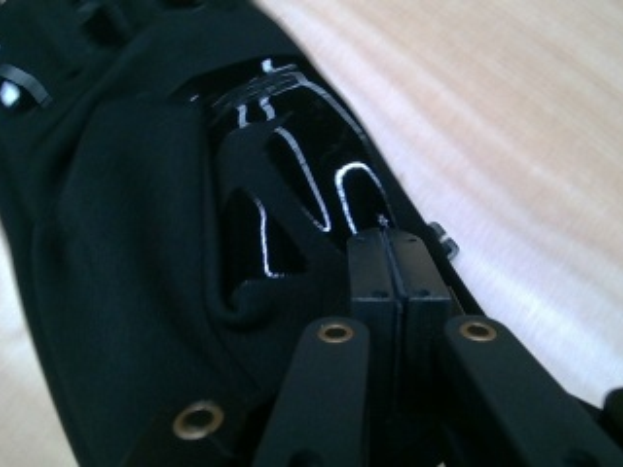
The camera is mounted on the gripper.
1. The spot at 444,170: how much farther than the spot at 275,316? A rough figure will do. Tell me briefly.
With the spot at 275,316 set to zero depth, the spot at 444,170 sits at 3 centimetres.
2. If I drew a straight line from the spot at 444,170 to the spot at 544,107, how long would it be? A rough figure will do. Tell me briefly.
From the spot at 444,170 to the spot at 544,107 it is 4 centimetres.
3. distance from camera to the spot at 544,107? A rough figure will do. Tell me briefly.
The spot at 544,107 appears at a camera distance of 13 centimetres.
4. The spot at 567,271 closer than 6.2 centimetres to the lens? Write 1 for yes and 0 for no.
0
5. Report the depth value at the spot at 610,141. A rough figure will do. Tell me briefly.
The estimated depth of the spot at 610,141 from the camera is 13 centimetres.
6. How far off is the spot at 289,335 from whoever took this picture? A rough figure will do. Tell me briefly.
In camera coordinates, the spot at 289,335 has a depth of 9 centimetres.
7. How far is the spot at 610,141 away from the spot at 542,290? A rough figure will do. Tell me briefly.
Straight-line distance, the spot at 610,141 to the spot at 542,290: 6 centimetres.
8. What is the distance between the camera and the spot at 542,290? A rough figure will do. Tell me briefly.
The spot at 542,290 sits 11 centimetres from the camera.
